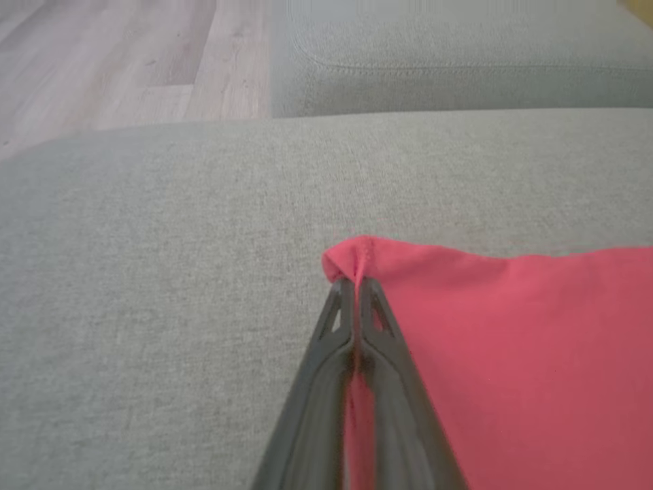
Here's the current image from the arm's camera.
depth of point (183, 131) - 9.8 in
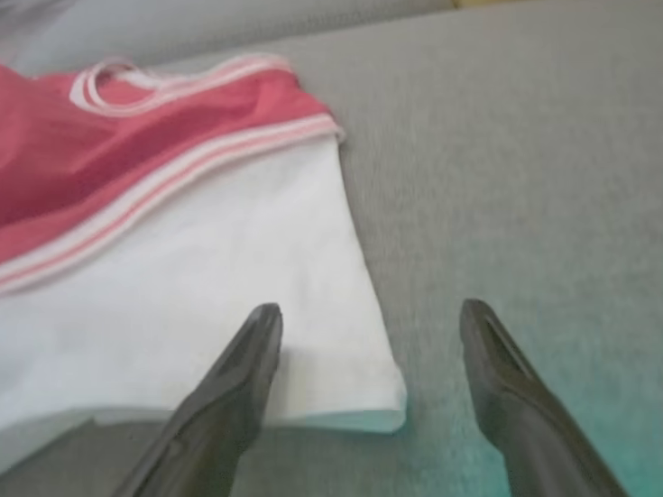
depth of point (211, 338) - 4.9 in
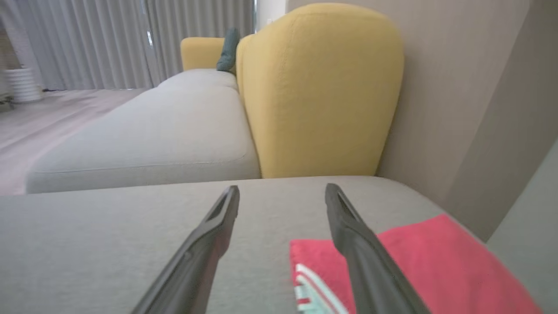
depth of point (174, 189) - 14.2 in
